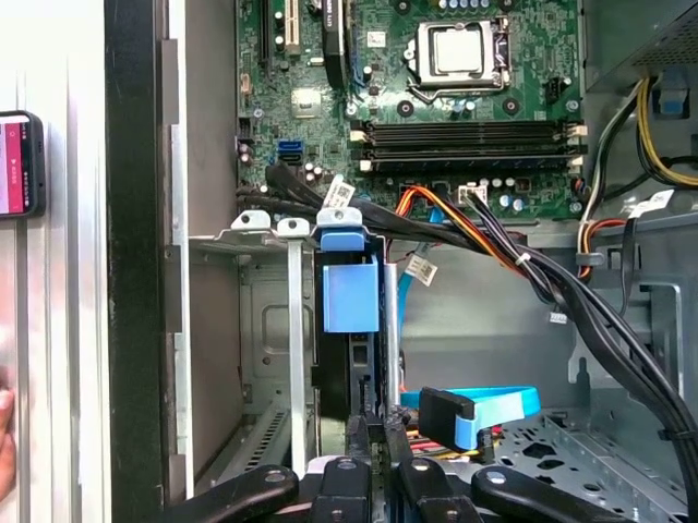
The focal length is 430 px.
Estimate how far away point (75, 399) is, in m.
0.328
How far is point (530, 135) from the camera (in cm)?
29.7
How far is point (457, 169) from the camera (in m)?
0.295
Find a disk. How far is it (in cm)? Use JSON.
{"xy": [349, 295], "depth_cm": 16.6}
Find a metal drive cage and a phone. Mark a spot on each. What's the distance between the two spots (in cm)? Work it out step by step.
Metal drive cage: pixel (267, 328), depth ~ 31.9 cm
Phone: pixel (16, 163), depth ~ 31.4 cm
Offset in the image plane ~ 22.1 cm
Depth offset = 31.9 - 31.4 = 0.5 cm
Straight-line distance = sqrt(offset in the image plane**2 + depth offset**2) = sqrt(22.1**2 + 0.5**2) = 22.1 cm
